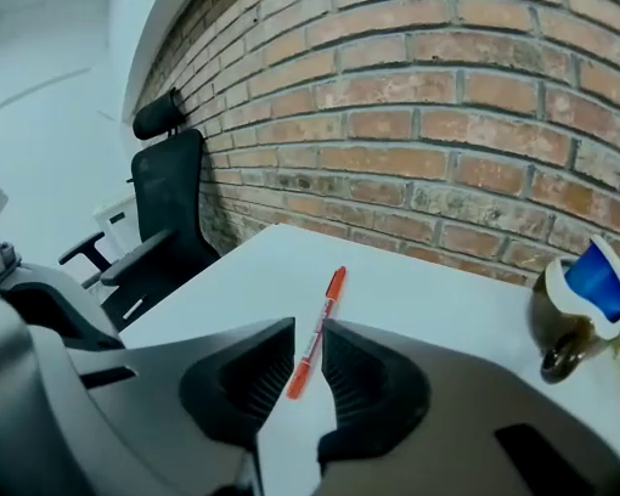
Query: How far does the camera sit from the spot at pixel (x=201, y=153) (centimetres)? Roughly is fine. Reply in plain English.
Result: Looking through the camera, the spot at pixel (x=201, y=153) is about 57 cm away.
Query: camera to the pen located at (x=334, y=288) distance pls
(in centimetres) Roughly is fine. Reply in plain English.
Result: The distance between the lens and the pen located at (x=334, y=288) is 20 cm.
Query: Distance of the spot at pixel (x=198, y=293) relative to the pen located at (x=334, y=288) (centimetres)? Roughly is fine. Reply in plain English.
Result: A string stretched from the pen located at (x=334, y=288) to the spot at pixel (x=198, y=293) would measure 17 cm.
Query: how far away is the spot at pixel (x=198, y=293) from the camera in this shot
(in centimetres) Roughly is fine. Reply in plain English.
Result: The picture puts the spot at pixel (x=198, y=293) at a depth of 22 cm.
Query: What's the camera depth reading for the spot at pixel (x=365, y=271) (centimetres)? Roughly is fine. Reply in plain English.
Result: The picture puts the spot at pixel (x=365, y=271) at a depth of 22 cm.
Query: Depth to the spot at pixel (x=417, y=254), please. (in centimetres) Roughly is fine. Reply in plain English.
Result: The spot at pixel (x=417, y=254) sits 33 cm from the camera.
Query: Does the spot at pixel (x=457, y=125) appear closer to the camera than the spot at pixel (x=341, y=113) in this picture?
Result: yep
